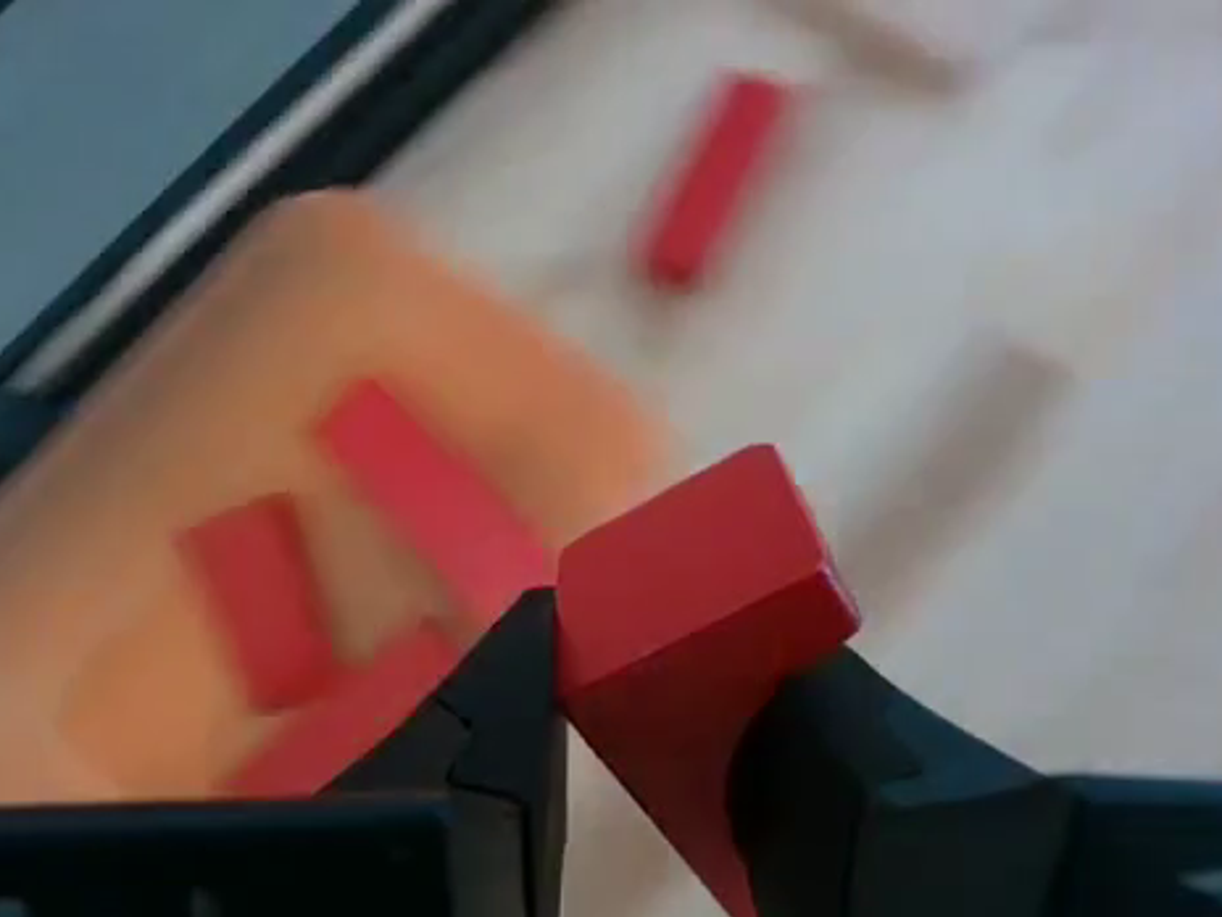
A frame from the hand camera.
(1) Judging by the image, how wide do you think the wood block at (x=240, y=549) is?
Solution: 1.3 inches
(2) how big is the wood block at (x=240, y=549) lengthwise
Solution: 2.4 inches
